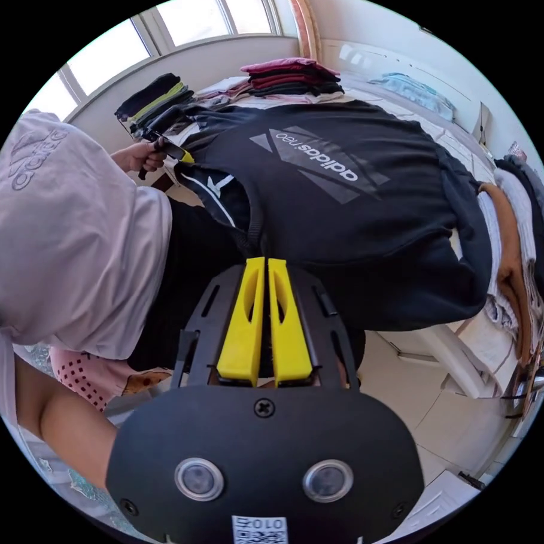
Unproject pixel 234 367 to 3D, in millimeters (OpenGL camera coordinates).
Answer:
(-15, -38, -59)

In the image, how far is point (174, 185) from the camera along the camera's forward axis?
5.413 ft

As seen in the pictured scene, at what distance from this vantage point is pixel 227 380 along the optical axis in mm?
58

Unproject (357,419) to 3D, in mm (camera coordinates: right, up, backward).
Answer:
(29, -49, -38)

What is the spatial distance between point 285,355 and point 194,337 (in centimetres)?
4.3

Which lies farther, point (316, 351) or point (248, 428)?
point (316, 351)

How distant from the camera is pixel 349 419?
39mm

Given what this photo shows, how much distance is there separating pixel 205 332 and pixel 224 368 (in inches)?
0.80

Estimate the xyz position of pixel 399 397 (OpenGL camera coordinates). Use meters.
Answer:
(0.806, -0.762, -0.672)

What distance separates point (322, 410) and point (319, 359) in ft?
0.076

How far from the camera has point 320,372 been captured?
0.191ft

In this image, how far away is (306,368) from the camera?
6.0 cm

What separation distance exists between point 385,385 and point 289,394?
115.3cm

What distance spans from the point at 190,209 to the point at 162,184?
1.780 m

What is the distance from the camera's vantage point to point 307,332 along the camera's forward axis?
74mm

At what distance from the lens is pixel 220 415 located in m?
0.040

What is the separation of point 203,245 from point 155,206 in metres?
0.159

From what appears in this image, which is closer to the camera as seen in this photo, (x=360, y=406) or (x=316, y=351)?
(x=360, y=406)

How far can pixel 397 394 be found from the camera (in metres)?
0.685

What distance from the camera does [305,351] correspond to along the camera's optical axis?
0.066 m
